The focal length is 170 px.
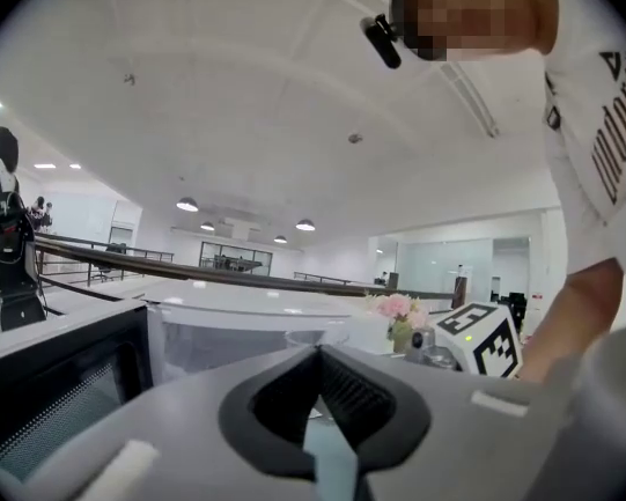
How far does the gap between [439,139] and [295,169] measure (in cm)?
306.7

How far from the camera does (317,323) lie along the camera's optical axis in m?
0.286

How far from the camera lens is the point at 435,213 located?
2.755 m

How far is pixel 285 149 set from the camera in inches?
132.95

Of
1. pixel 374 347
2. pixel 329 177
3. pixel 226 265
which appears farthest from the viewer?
pixel 226 265

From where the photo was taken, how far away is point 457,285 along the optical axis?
6.988 feet

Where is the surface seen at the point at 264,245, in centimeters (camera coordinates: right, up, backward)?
(-183.9, 18.6, -645.8)

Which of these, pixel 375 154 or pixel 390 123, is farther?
pixel 375 154

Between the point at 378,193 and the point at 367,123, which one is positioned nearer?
the point at 367,123

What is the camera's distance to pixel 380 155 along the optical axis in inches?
126.54

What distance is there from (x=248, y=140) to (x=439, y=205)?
3841mm

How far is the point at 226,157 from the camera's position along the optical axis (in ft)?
11.826

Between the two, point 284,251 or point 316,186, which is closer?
point 316,186

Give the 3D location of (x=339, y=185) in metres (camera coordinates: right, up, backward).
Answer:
(0.709, 1.740, -4.515)

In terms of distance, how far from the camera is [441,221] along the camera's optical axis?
2.629 m

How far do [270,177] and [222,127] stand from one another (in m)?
1.793

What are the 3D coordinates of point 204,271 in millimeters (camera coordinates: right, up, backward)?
(-580, -105, -835)

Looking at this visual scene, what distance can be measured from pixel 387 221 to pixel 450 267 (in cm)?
211.0

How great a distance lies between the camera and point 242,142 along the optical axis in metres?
3.177

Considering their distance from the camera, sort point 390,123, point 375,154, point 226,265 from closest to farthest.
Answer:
point 390,123 < point 375,154 < point 226,265

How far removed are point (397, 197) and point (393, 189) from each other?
0.676ft

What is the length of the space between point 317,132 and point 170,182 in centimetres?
463.0

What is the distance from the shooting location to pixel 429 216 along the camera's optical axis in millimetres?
2862
